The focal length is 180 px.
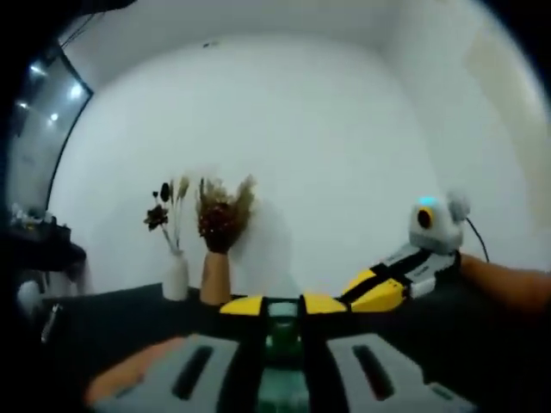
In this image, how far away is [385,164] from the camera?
0.657m

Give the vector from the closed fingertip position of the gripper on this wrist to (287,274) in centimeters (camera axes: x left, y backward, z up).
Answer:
(-1.4, -43.3, -16.4)

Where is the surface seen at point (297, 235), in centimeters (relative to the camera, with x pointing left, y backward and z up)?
(-4.2, -58.5, -8.7)

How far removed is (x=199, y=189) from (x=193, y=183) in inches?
4.30

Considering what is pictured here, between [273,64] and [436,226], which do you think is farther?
[273,64]

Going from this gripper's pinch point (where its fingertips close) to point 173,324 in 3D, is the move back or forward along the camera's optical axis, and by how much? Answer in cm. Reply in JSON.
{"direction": "forward", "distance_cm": 10.6}

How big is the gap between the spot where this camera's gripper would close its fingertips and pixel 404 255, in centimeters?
17.4

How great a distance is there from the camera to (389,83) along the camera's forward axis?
0.796m

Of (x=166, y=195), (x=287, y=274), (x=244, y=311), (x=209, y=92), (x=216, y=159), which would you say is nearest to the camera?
(x=244, y=311)

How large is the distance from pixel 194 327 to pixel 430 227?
1.315 ft

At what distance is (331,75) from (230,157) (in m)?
0.720

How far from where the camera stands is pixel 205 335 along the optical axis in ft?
0.177

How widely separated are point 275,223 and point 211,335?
53.5 centimetres

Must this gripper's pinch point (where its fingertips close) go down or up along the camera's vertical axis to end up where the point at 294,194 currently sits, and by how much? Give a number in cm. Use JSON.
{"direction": "up", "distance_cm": 10.0}

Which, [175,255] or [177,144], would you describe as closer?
[175,255]

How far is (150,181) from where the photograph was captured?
23.82 inches

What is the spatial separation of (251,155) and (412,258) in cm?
59.8

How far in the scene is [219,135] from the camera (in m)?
0.656

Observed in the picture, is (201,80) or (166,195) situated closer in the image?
(166,195)

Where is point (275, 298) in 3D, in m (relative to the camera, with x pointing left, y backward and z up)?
(0.030, -0.530, -0.288)

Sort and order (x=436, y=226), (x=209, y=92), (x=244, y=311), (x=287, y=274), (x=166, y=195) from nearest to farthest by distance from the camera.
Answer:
(x=244, y=311)
(x=436, y=226)
(x=166, y=195)
(x=287, y=274)
(x=209, y=92)

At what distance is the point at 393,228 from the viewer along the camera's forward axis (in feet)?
1.974

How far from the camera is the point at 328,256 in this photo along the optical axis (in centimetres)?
57.3

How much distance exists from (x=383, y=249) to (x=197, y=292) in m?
0.653

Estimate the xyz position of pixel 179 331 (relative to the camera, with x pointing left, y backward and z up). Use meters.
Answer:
(0.178, -0.214, -0.209)

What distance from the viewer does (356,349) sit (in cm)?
4.6

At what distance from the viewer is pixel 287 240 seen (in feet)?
1.905
